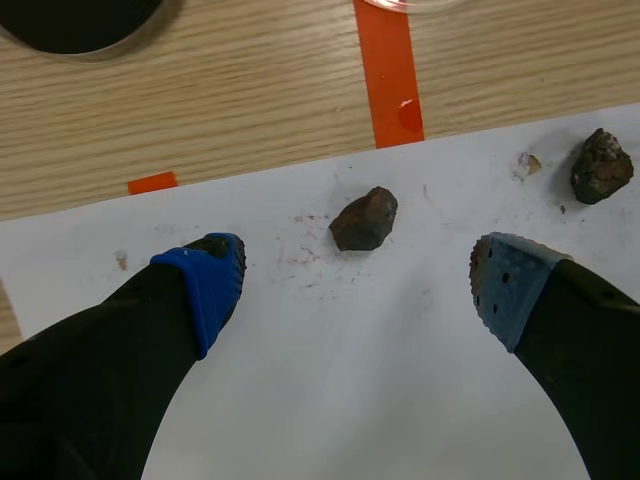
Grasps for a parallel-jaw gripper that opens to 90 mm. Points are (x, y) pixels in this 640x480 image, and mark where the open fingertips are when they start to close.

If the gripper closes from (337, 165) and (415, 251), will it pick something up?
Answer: Yes

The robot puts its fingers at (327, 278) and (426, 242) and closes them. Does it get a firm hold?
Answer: No

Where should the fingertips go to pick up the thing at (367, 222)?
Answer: [[330, 182], [396, 258]]

